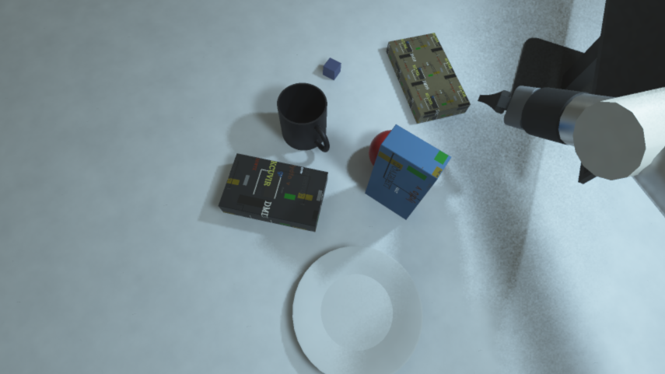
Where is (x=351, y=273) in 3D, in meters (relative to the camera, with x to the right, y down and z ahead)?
(0.030, 0.141, 0.588)

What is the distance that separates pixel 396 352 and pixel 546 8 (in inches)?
32.82

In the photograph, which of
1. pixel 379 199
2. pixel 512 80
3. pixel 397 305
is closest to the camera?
pixel 397 305

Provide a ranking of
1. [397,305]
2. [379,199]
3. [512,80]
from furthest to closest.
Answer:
[512,80]
[379,199]
[397,305]

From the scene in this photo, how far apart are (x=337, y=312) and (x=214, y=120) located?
1.386ft

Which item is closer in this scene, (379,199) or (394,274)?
(394,274)

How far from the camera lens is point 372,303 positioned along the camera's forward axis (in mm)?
572

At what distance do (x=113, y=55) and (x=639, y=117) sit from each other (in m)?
0.87

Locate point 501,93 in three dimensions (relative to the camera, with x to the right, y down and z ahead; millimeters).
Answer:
(232, -128, 493)

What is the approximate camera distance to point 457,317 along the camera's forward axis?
0.57 m

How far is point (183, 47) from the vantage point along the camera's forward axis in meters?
0.76

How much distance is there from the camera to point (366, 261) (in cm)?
58.8

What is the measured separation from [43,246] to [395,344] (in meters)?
0.59

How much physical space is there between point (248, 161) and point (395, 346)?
1.249ft

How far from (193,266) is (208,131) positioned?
25.3cm

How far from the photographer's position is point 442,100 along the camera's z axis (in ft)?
2.27

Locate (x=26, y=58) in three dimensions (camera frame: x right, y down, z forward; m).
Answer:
(-0.621, -0.260, 0.732)

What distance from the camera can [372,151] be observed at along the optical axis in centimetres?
62.2

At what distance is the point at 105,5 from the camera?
0.79 metres

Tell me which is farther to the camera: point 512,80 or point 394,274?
point 512,80

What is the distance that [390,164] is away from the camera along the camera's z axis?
50.6 cm

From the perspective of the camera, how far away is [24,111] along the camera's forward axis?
68.6 cm
